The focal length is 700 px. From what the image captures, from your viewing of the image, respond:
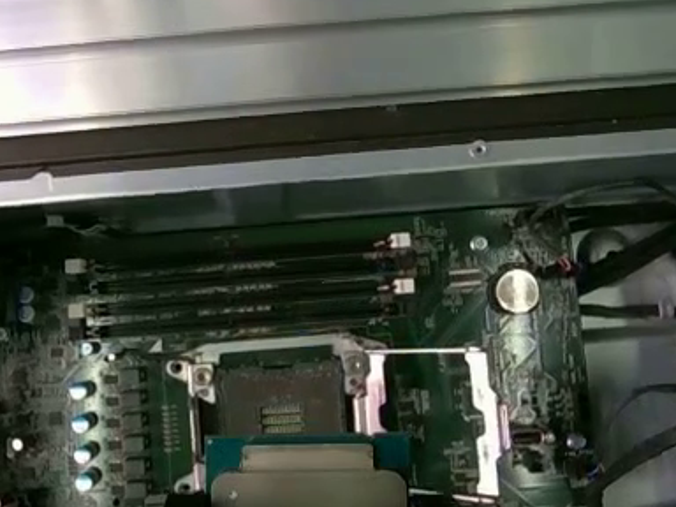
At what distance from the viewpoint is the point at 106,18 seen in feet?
1.174

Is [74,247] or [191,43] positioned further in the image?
[191,43]

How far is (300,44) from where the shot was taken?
364mm

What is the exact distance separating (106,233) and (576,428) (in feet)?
0.778

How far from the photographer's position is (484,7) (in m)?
0.371

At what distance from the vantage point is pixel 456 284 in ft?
1.098

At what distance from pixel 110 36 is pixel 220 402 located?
0.199 metres

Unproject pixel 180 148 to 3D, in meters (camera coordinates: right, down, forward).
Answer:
(-0.041, -0.028, 0.180)

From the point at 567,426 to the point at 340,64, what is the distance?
8.24 inches

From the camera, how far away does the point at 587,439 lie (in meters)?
0.333

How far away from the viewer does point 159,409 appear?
1.042 ft

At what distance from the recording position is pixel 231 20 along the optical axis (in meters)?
0.363

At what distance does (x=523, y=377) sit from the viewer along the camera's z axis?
1.095ft

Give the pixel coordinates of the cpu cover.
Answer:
(479, 421)

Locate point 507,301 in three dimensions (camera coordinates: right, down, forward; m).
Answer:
(0.078, 0.022, 0.331)

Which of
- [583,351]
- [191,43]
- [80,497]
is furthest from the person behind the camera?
[191,43]

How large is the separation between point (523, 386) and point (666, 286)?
9.2 centimetres
